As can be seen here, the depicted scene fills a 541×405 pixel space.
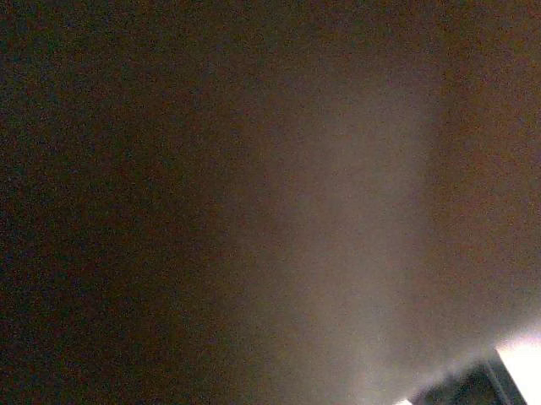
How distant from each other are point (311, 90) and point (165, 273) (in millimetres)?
70

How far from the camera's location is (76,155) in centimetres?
9.2

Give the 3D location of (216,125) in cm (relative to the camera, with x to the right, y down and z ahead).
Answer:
(-1.5, -2.0, 9.4)

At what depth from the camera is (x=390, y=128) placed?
10.7cm

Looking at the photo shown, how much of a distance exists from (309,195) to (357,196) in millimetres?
18

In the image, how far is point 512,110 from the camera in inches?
2.29

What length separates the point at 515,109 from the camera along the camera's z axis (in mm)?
58

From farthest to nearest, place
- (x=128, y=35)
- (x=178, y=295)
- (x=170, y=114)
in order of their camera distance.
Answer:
(x=170, y=114)
(x=128, y=35)
(x=178, y=295)

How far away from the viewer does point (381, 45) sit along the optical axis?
0.052 metres

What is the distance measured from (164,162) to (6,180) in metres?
0.039

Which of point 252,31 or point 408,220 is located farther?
point 408,220

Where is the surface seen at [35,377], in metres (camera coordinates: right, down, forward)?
(-0.067, 0.051, 0.097)

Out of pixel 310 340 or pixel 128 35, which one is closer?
pixel 128 35

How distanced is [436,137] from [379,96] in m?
0.051

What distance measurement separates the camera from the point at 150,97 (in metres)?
0.095

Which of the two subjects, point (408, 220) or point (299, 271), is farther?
point (408, 220)

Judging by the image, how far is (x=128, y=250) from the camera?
0.095m

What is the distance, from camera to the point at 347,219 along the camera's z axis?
105mm

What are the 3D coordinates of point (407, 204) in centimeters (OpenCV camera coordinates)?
(2.6, 0.1, 6.5)

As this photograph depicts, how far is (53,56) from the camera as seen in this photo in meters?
0.089

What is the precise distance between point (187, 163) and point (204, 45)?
1.31 inches

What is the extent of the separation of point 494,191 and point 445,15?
0.109ft

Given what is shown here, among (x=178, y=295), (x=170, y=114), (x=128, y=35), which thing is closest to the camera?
(x=178, y=295)
